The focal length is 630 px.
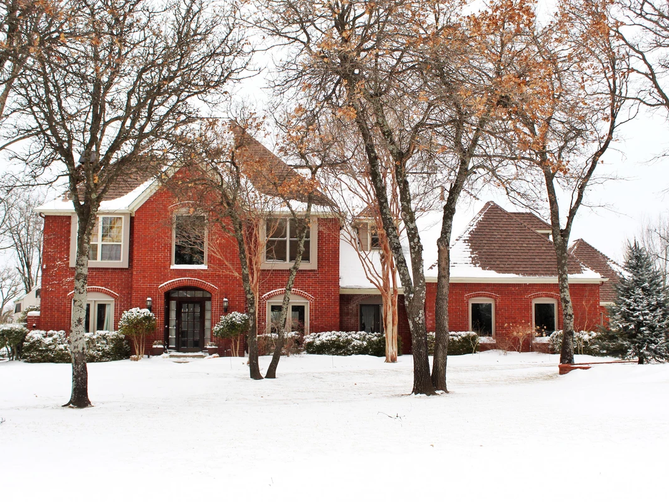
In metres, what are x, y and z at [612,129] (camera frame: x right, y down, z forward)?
(7.42, -3.23, 16.60)

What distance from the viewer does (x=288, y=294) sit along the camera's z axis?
17.1m

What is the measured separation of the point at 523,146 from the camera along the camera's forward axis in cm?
1123

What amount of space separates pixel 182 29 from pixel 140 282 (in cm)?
1411

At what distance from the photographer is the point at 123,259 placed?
81.1 feet

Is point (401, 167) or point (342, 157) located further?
point (342, 157)

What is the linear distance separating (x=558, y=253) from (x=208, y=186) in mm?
9756

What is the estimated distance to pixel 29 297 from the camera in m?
26.0

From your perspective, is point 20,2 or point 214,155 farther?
point 214,155

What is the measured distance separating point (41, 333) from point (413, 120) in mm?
17079

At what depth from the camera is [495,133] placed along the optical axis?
11367mm

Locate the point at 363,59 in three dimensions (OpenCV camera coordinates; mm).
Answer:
(511, -3388, 11116)

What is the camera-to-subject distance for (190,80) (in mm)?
12057

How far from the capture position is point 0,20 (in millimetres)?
10185

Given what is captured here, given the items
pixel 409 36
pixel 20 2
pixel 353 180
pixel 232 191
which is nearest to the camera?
pixel 20 2

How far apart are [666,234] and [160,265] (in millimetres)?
37345

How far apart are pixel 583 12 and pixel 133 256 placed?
17740 mm

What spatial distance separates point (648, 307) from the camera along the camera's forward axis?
14905 millimetres

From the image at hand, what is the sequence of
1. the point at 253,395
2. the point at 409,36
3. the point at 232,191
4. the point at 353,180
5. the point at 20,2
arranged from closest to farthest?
the point at 20,2, the point at 409,36, the point at 253,395, the point at 232,191, the point at 353,180

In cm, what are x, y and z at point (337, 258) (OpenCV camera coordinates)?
(10, 32, 2527)

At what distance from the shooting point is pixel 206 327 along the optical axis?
991 inches

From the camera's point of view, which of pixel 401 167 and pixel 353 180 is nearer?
pixel 401 167

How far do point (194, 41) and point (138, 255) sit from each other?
14.0 m
